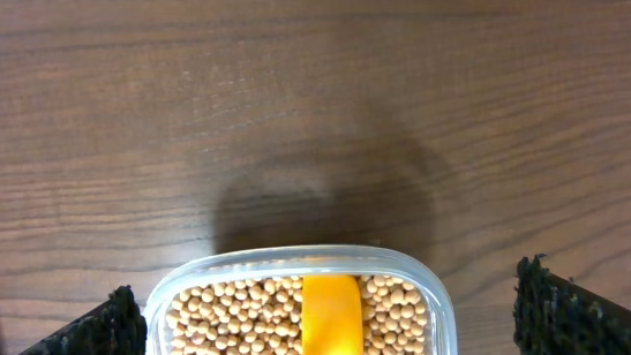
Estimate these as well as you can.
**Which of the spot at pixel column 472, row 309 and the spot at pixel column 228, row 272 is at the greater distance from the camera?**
the spot at pixel column 472, row 309

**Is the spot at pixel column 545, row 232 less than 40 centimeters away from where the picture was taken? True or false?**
true

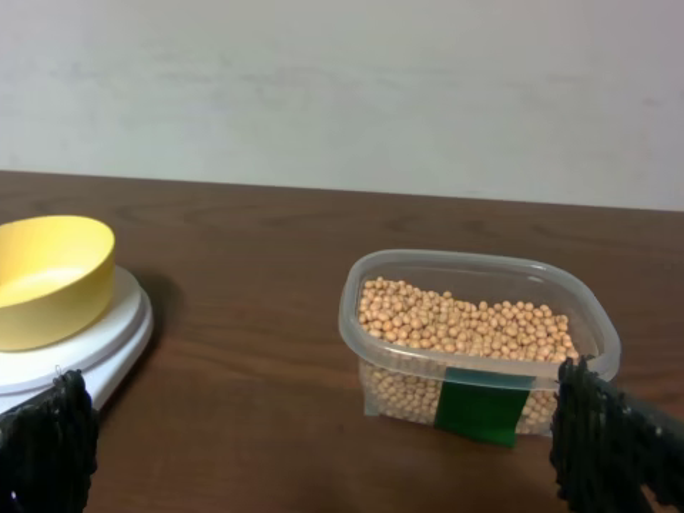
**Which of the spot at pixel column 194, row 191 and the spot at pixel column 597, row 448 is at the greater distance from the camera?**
the spot at pixel column 194, row 191

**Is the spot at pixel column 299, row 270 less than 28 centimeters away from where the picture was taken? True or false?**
false

